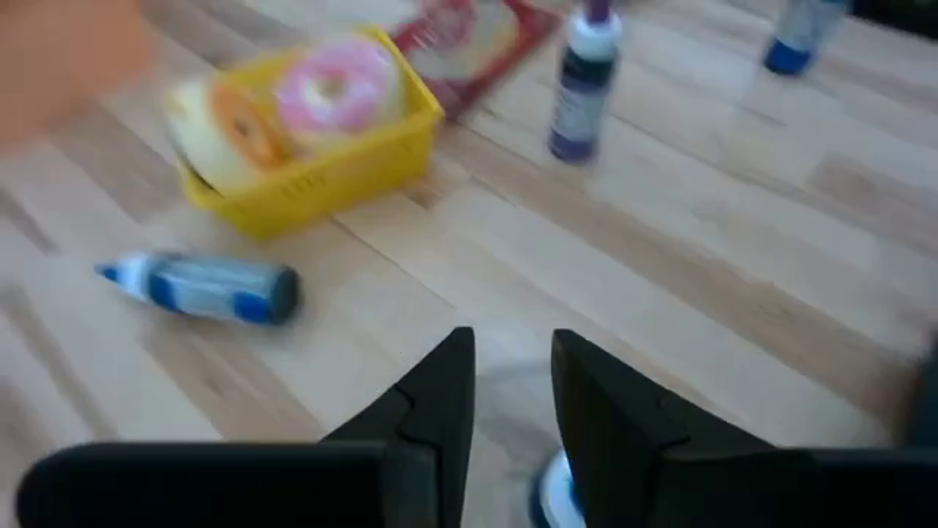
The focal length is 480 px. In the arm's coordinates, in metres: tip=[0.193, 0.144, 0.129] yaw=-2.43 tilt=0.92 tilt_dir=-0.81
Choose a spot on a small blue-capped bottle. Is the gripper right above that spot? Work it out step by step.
Small blue-capped bottle: at (550, 497)
Going straight down, the gripper lands at: (508, 463)
Offset right in the image ≈ 0.018 m
Offset up in the image ≈ -0.018 m
Image right, in the arm's axes = (cos(yaw), sin(yaw)) = (cos(-2.43), sin(-2.43)) = (-0.757, -0.653)
Image up, in the arm's axes = (-sin(yaw), cos(yaw)) = (0.653, -0.757)
Move = offset right · image right + offset up · image up = 0.018 · (-0.757, -0.653) + (-0.018) · (0.653, -0.757) = (-0.025, 0.002) m
New position = tip + move = (0.193, 0.144) + (-0.025, 0.002) = (0.168, 0.146) m
Distance to move = √((-0.025)² + 0.002²) = 0.025 m
Lined up (within 0.02 m)? 0.025 ≥ 0.02, so no
